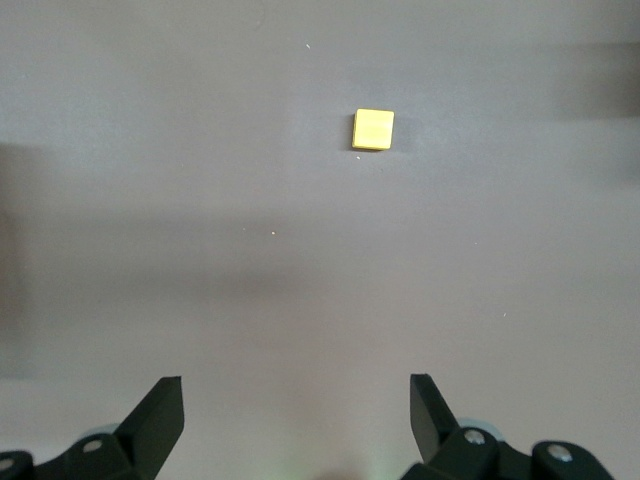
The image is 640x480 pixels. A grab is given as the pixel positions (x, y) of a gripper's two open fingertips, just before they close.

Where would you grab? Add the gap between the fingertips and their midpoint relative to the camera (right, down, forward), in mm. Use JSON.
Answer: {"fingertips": [[346, 129], [396, 132]], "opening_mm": 71, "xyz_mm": [69, -155, 546]}

